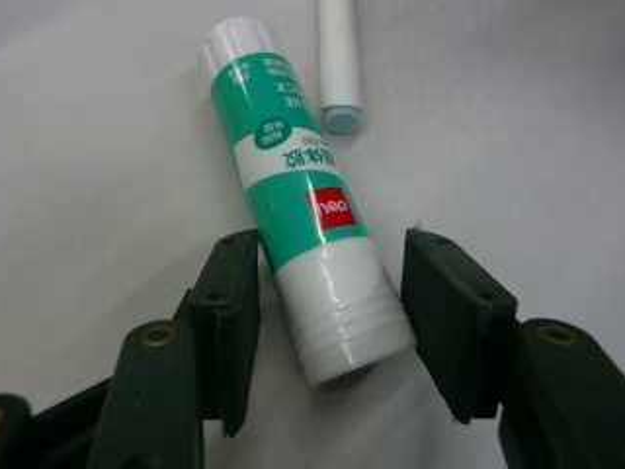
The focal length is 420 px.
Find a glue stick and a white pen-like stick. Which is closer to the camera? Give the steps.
Glue stick: pixel (350, 327), depth ≈ 9.0 cm
White pen-like stick: pixel (334, 98), depth ≈ 12.7 cm
Comparison: 9.0 < 12.7
Closer to the camera: glue stick
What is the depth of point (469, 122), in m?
0.142
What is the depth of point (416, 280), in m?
0.086
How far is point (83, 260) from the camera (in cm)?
11.3
